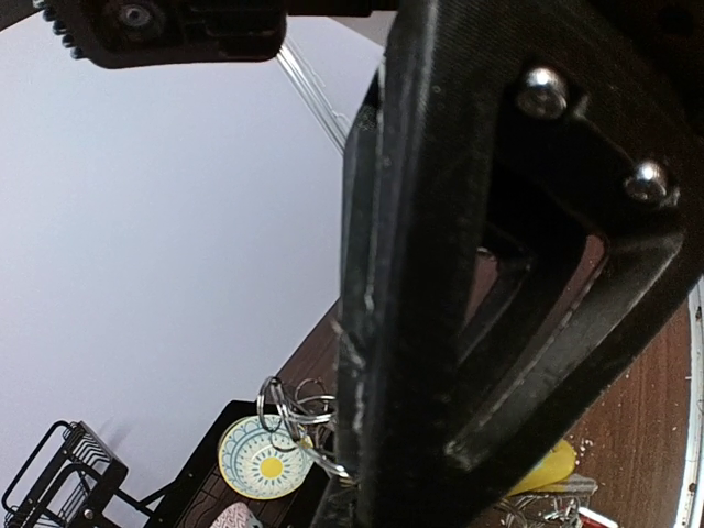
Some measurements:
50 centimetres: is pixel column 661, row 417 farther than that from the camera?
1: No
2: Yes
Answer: 1
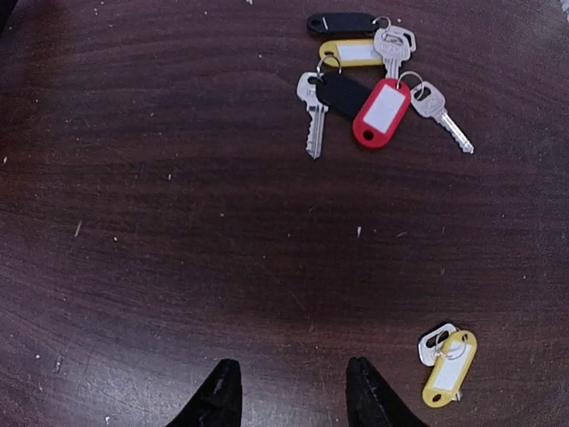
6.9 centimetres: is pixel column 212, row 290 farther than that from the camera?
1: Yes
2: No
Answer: 1
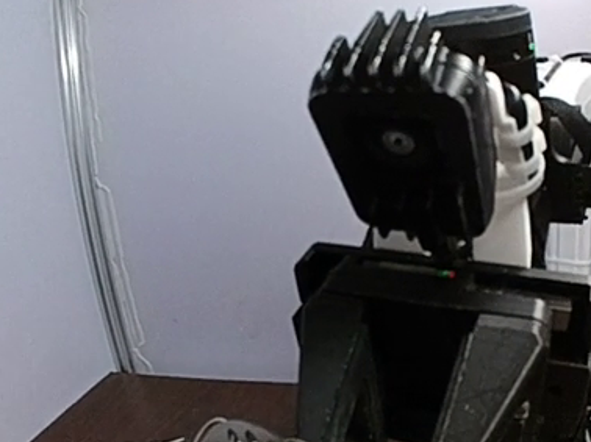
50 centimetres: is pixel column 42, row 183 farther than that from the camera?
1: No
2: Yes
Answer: 2
